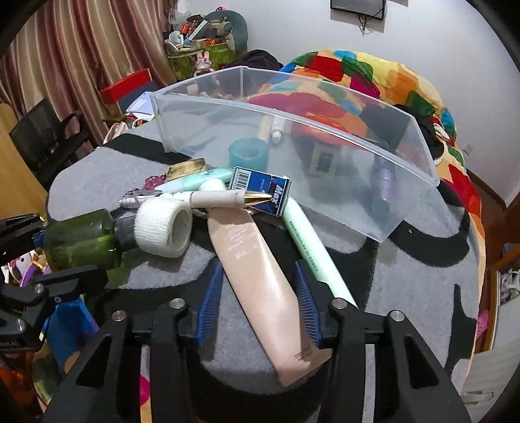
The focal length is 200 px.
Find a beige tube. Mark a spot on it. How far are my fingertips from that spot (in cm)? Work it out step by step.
Where the fingertips would meet: pixel (257, 271), depth ≈ 12.9 cm
Beige tube: pixel (260, 277), depth ≈ 11.1 cm
Ahead = object depth - fingertip depth = 11.1 - 12.9 = -1.8 cm
Right of the fingertips ≈ 0.2 cm
Down from the fingertips ≈ -0.2 cm
Total distance = √(ahead² + right² + down²) = √((-1.8)² + 0.2² + (-0.2)²) = 1.8 cm
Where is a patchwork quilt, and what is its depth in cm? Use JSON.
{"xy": [357, 75], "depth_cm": 57.0}
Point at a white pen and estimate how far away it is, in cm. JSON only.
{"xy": [221, 198], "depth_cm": 12.3}
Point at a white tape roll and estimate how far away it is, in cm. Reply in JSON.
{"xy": [162, 228], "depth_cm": 10.1}
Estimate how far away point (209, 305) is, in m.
0.08
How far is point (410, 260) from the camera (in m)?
0.13
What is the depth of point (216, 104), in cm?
13.6
